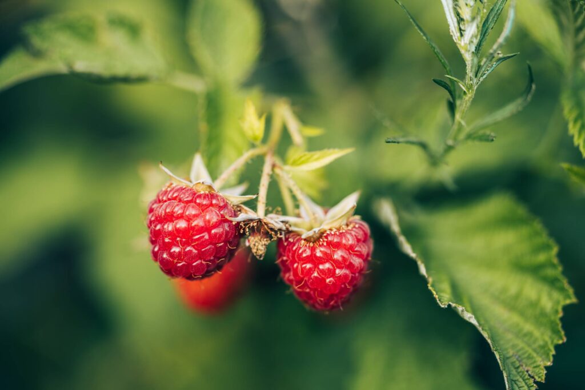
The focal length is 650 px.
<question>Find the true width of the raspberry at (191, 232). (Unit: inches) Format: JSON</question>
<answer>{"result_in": 0.7}</answer>
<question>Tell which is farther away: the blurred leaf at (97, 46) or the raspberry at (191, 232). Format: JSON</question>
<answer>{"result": "blurred leaf"}</answer>
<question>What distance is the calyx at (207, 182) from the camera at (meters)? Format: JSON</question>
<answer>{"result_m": 0.128}</answer>
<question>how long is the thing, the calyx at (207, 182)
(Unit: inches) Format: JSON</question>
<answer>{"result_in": 0.8}</answer>
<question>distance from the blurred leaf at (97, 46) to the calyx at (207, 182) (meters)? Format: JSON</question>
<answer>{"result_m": 0.054}</answer>
